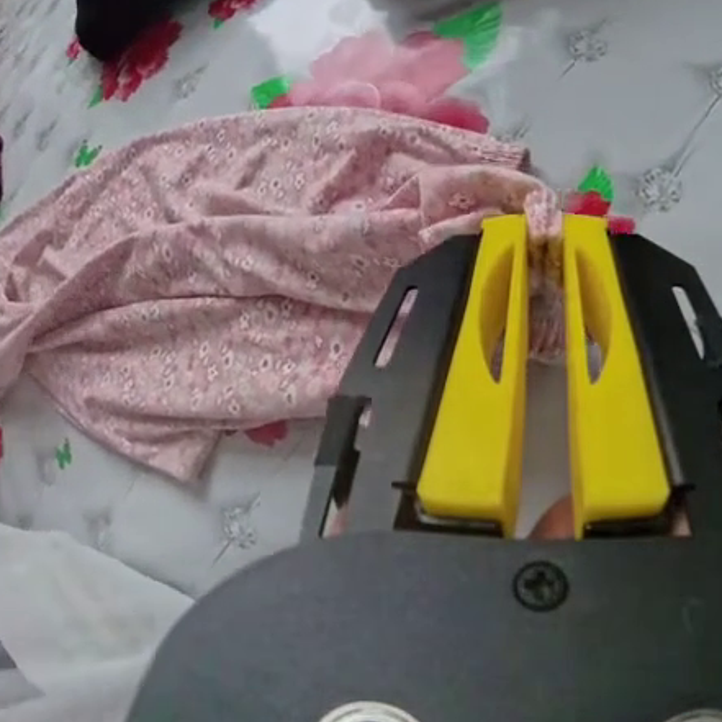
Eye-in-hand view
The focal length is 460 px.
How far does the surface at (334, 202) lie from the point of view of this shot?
Depth: 388 millimetres.
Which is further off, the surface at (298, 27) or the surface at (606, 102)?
That's the surface at (298, 27).
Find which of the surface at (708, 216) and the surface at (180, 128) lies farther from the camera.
That's the surface at (180, 128).
